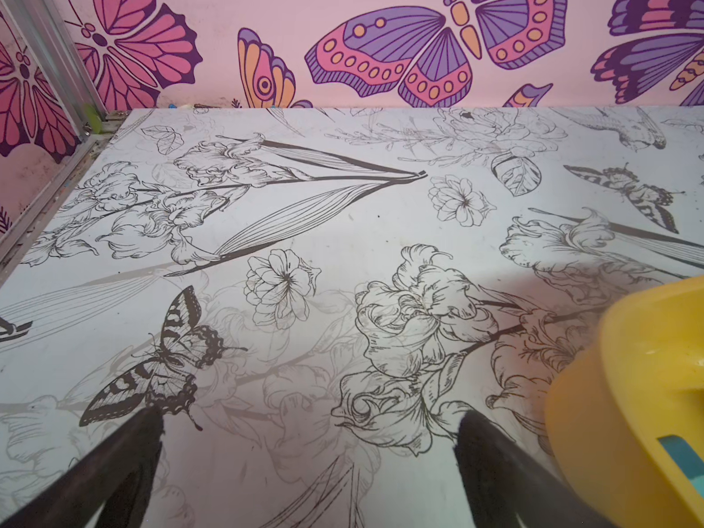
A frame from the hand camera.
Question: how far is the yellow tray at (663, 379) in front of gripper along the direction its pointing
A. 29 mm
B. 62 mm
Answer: B

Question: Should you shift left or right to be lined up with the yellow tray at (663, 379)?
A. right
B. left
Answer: A

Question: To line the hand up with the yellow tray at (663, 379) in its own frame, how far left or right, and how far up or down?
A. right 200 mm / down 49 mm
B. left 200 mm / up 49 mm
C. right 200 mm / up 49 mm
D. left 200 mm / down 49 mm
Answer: A

